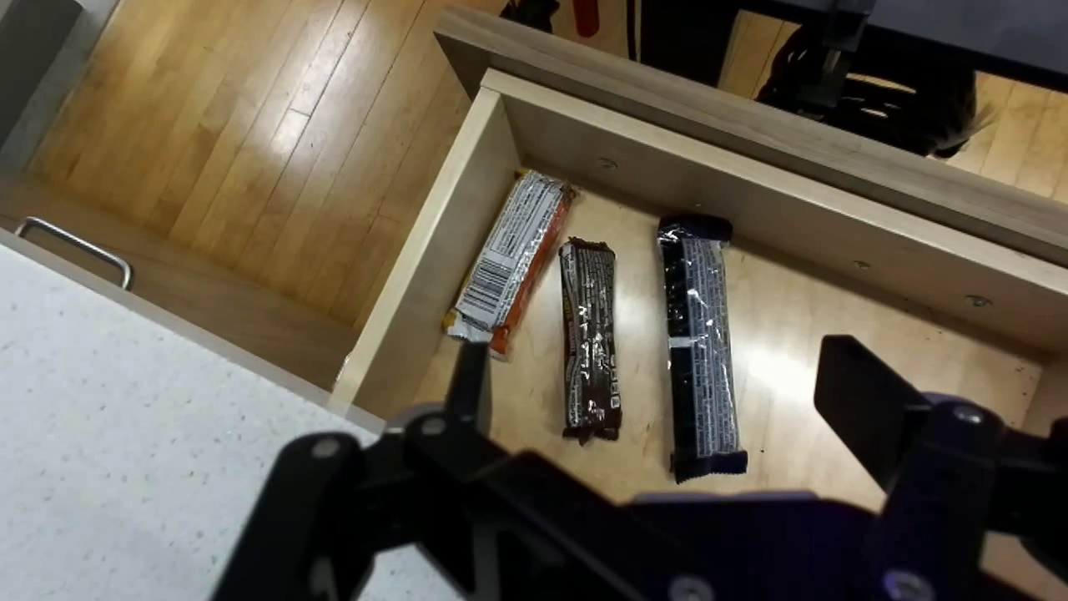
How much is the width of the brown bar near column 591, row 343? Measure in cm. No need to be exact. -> approximately 3cm
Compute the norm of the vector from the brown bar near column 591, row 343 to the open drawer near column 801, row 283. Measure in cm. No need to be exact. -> approximately 14cm
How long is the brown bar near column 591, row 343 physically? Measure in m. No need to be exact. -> approximately 0.12m
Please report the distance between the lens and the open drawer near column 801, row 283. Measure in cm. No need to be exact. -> approximately 39cm
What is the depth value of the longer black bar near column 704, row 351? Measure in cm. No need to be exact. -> approximately 37cm
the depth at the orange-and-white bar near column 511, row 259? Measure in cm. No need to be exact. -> approximately 39cm
